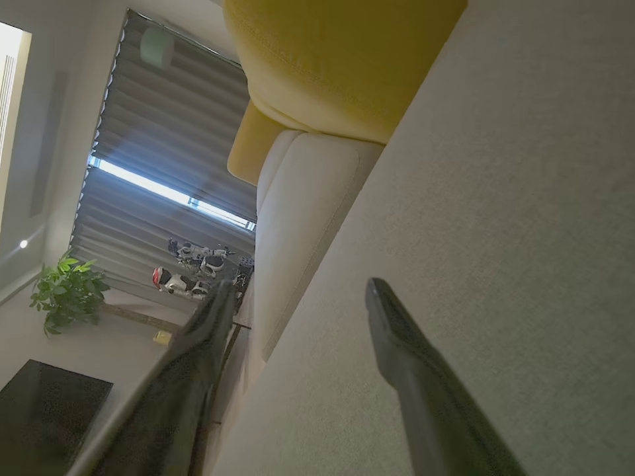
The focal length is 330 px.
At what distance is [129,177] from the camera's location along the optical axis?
143.09 inches

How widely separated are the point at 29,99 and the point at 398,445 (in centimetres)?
378.8

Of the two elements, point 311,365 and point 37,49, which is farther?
point 37,49

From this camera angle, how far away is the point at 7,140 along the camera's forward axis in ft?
8.09

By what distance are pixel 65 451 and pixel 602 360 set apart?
9.975 feet

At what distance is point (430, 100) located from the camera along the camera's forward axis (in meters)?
0.37

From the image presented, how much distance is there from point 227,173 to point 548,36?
379.6 cm

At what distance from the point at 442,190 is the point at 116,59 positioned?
13.488ft

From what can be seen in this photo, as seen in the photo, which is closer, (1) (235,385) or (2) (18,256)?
(1) (235,385)

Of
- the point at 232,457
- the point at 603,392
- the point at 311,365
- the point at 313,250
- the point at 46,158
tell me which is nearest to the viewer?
the point at 603,392

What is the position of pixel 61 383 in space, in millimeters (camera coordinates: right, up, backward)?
(-2132, -1203, -2442)

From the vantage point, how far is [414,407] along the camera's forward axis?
6.9cm

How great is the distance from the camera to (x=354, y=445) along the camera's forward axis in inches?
9.08

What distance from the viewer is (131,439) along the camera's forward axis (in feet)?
0.18

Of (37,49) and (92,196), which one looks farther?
(92,196)

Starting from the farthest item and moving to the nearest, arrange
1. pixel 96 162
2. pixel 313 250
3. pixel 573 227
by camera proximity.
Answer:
1. pixel 96 162
2. pixel 313 250
3. pixel 573 227

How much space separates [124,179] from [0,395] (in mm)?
2382

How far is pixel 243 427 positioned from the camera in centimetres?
48.7

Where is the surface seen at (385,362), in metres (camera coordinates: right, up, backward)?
(0.018, -0.033, -0.085)

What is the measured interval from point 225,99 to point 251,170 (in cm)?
111.7

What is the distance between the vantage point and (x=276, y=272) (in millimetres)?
794

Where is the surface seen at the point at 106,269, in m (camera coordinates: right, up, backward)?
(-2.650, -0.388, -3.879)

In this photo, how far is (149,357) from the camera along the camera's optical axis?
10.409 ft
